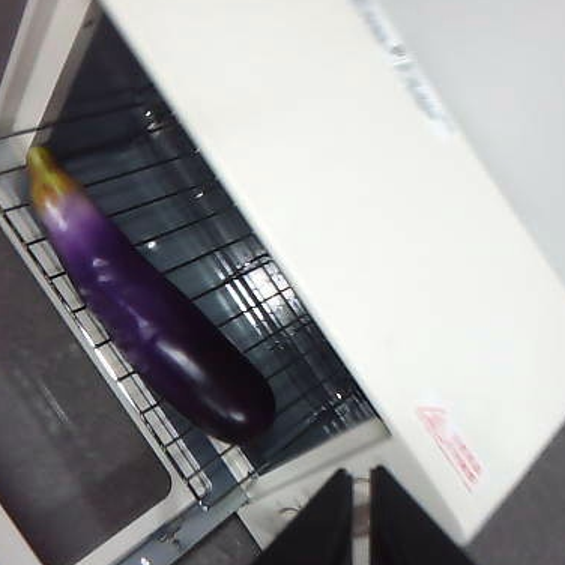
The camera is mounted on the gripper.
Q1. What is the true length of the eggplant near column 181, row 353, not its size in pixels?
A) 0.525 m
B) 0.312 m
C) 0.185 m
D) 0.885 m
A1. C)

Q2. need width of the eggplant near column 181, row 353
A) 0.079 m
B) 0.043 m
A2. B)

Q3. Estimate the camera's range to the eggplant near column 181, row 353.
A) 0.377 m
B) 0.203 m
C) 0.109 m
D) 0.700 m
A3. A)

